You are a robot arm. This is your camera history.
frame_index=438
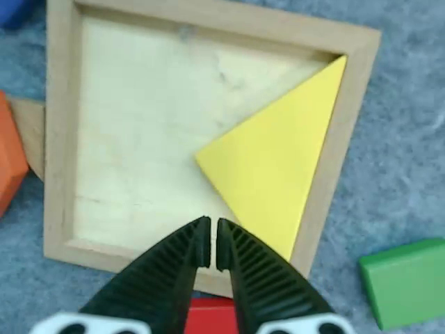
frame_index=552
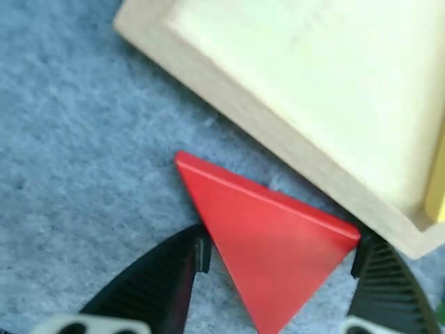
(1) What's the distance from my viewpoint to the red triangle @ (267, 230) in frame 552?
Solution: roughly 0.11 m
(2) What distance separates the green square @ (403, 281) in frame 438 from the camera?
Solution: roughly 0.13 m
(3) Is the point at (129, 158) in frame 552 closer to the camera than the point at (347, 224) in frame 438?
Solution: yes
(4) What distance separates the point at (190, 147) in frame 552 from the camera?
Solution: roughly 0.10 m
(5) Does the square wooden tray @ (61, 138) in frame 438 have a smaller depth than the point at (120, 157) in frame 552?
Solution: no
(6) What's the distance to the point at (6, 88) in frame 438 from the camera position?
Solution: roughly 0.13 m
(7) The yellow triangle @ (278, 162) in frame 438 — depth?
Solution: roughly 0.12 m
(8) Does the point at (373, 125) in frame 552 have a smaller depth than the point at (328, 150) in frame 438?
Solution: yes
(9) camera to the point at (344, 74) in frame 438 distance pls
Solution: roughly 0.11 m
